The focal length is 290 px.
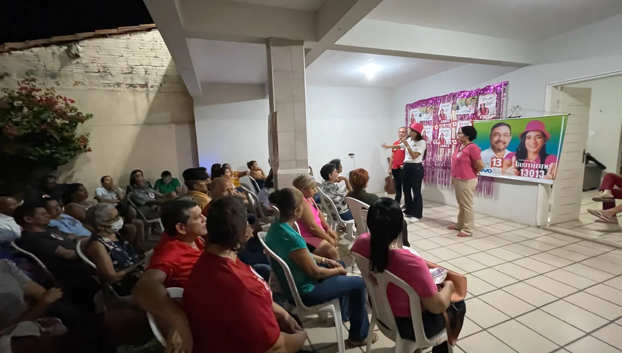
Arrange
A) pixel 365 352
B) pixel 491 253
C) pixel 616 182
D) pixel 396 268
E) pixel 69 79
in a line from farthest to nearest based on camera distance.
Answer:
pixel 69 79 > pixel 616 182 > pixel 491 253 > pixel 365 352 > pixel 396 268

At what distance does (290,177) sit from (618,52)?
3.84m

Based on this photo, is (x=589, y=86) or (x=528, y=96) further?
(x=589, y=86)

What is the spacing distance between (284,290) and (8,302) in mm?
1471

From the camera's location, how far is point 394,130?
6.74 metres

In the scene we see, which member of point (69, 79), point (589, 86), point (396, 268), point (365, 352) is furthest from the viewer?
point (589, 86)

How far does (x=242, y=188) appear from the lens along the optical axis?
14.8ft

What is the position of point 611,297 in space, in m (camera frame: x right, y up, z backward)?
(2.38, -0.96, -2.29)

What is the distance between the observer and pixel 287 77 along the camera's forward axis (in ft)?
8.79

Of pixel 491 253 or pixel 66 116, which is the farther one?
pixel 66 116

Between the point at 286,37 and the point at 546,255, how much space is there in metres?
3.47

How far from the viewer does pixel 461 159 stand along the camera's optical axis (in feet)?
12.6

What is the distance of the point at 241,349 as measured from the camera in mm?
1092

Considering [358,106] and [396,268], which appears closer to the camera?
[396,268]

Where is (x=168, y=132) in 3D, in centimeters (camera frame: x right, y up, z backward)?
(-261, 81, -530)

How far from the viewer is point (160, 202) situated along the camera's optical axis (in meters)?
4.02

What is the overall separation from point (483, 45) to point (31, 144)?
6260mm

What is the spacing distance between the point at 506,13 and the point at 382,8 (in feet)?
4.62

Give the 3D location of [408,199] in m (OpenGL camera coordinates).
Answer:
(1.57, -0.37, -4.66)

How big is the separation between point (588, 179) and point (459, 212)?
443 cm

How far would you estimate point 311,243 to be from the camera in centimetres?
229

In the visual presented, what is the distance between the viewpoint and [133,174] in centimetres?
445

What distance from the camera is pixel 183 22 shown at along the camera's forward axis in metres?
2.27
